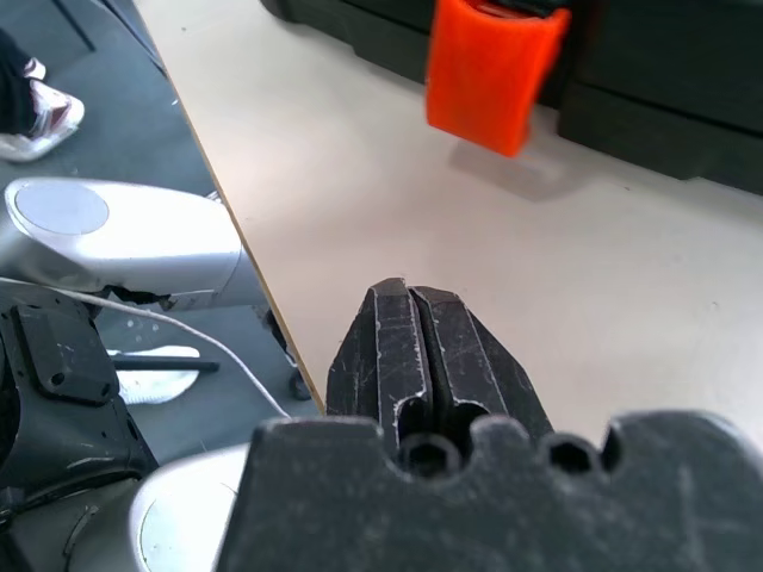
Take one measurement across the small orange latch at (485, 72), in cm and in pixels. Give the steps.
Actual size ≈ 2.8 cm
Edges: (430, 62), (541, 83)
Apparent size = sqrt((541 - 430)^2 + (83 - 62)^2) = 113 px
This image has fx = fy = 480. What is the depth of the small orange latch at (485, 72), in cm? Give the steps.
Depth = focal length * actual size / apparent size = 480 * 2.8 / 113 = 11.9 cm
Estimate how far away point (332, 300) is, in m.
0.136
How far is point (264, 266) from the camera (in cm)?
15.0
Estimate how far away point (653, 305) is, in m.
0.119
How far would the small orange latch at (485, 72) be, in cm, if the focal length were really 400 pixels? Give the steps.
Depth = focal length * actual size / apparent size = 400 * 2.8 / 113 = 9.9 cm
